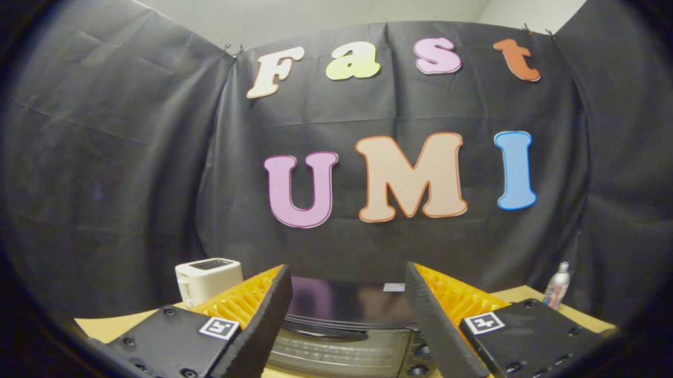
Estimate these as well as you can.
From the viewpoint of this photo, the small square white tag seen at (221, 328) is 6.6 centimetres away.
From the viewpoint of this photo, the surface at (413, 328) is 26.4 centimetres away.
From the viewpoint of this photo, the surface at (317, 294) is 43.5 centimetres away.
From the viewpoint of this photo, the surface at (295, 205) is 86.0 centimetres away.
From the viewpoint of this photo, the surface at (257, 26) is 133.4 centimetres away.
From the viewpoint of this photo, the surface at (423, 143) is 73.6 centimetres away.
